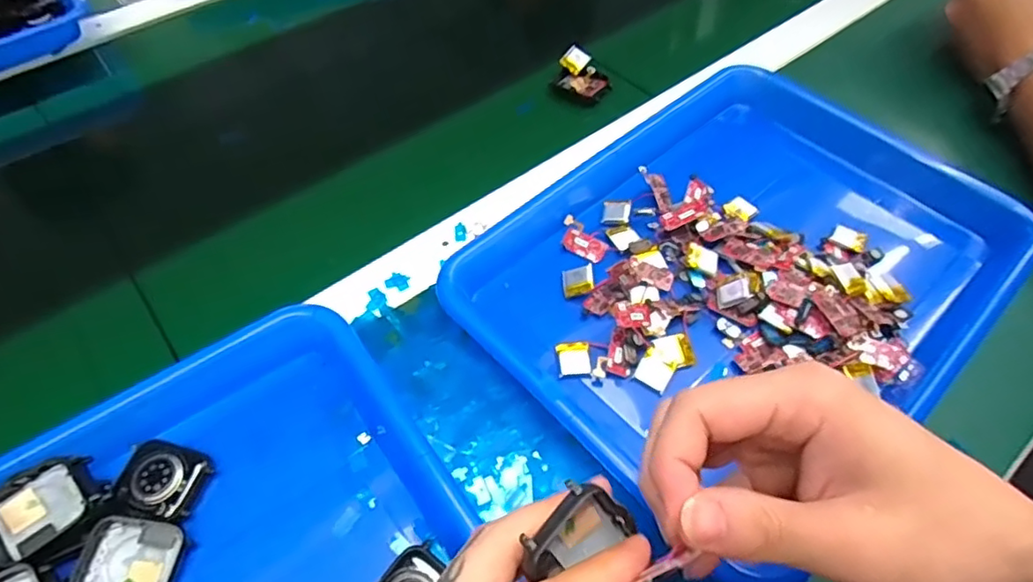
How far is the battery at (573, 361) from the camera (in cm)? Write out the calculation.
Opposite edges: (557, 359), (590, 359)
Real size ≈ 1.9 cm
Size in pixels = 590 − 557 = 33 px
Focal length ≈ 590 px
Depth = focal length × real size ÷ size in pixels = 590 × 1.9 ÷ 33 = 34.0 cm
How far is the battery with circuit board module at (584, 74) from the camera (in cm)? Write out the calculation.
Opposite edges: (559, 59), (601, 98)
Real size ≈ 5.0 cm
Size in pixels = √((601 − 559)² + (98 − 59)²) = 57 px
Depth = focal length × real size ÷ size in pixels = 590 × 5.0 ÷ 57 = 51.8 cm
